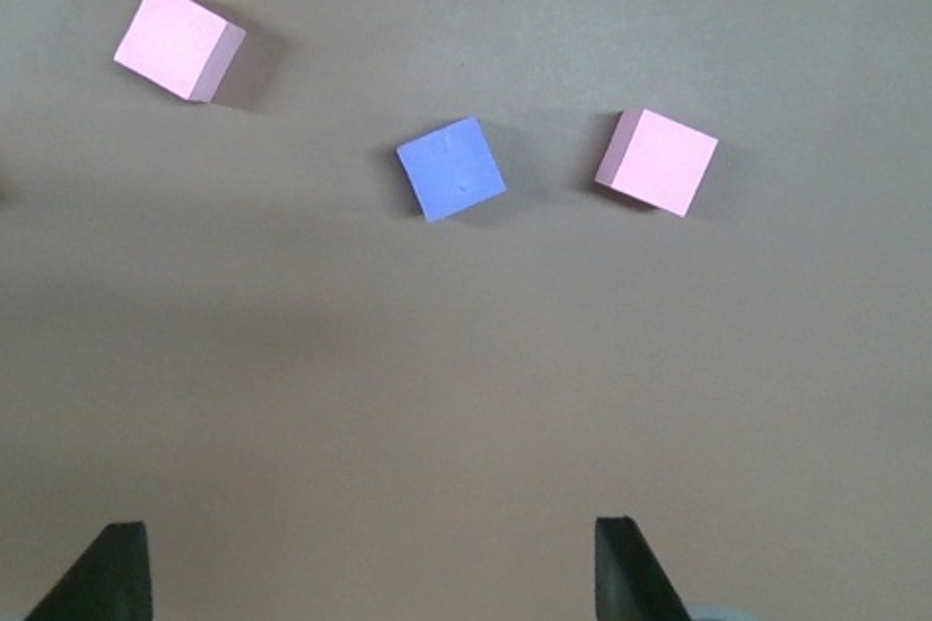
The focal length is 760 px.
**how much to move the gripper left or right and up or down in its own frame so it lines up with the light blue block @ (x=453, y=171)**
3.4 centimeters right / 7.3 centimeters up.

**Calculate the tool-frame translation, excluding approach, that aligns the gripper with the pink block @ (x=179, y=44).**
15.8 centimeters left / 16.2 centimeters up.

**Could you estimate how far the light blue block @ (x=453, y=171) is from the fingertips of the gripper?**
39.4 centimeters.

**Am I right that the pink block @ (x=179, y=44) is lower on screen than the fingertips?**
No.

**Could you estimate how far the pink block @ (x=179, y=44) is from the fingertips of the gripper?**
45.0 centimeters.

